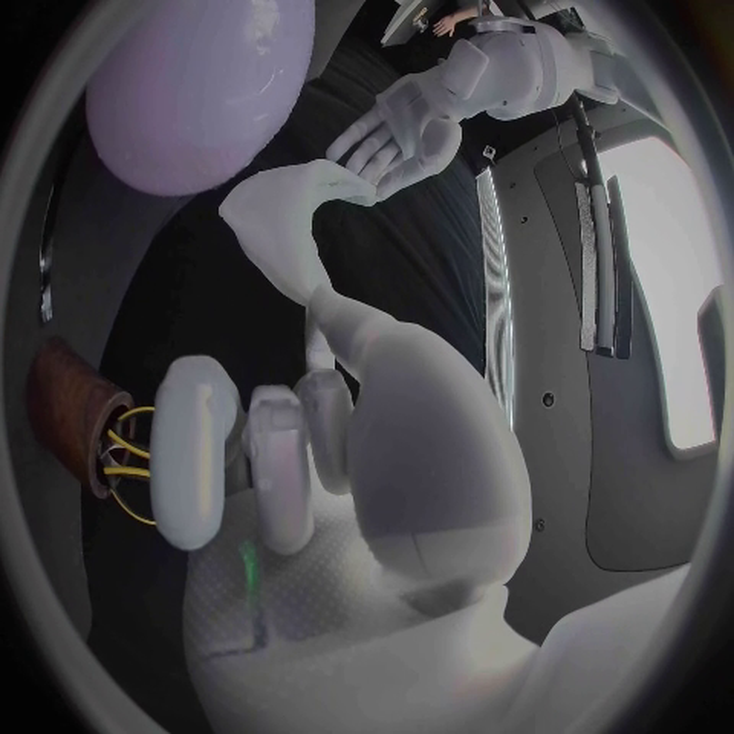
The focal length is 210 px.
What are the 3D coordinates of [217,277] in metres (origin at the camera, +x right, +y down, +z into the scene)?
(-0.414, -0.206, 0.492)

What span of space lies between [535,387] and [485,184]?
209.1 centimetres

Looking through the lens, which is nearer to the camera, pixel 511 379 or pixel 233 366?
pixel 233 366

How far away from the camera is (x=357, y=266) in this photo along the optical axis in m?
0.815

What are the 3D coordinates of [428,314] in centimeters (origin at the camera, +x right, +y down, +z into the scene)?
(36.3, -22.2, 105.2)

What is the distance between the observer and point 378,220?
0.908 meters

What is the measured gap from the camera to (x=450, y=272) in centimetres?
122.9

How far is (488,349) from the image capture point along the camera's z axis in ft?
4.604

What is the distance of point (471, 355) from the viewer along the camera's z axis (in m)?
1.288

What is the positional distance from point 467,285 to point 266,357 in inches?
54.94

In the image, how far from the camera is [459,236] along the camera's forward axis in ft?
4.549

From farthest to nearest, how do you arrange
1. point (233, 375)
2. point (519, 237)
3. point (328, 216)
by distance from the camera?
point (519, 237) > point (328, 216) > point (233, 375)

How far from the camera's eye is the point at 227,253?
20.05 inches

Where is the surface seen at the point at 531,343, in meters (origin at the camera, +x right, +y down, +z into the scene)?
(1.207, -0.130, 1.163)

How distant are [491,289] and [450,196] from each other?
72.5cm

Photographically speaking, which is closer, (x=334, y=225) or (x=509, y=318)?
(x=334, y=225)

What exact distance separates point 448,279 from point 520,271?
0.802 m

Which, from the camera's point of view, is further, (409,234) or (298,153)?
(409,234)

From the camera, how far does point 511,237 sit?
4.847 ft

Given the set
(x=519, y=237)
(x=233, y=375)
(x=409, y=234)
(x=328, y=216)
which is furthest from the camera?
(x=519, y=237)

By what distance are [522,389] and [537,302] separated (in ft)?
1.820

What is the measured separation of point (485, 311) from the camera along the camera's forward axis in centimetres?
150.7

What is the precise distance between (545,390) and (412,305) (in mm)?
997
